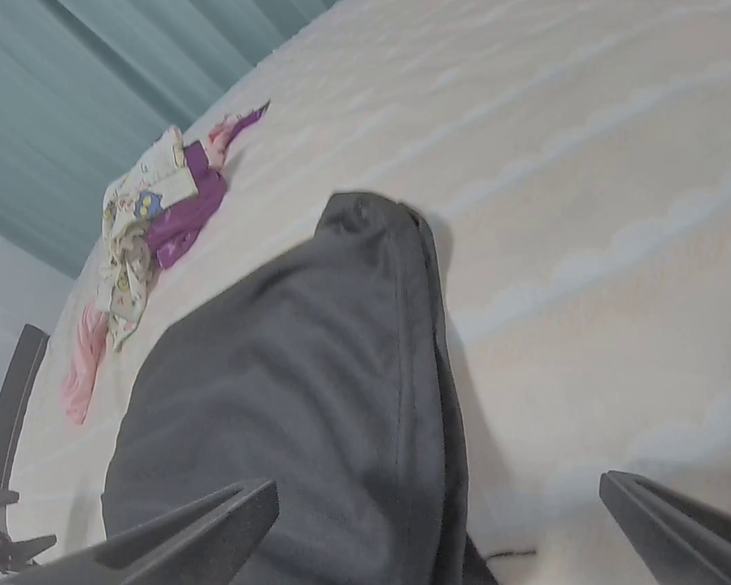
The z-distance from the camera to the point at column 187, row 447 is 19.1 cm.
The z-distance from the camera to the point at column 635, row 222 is 12.3 cm.
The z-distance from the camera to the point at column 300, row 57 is 70.3 cm.
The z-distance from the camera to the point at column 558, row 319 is 12.7 cm.
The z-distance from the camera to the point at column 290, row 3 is 122.8 cm.
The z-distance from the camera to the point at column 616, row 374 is 10.3 cm.
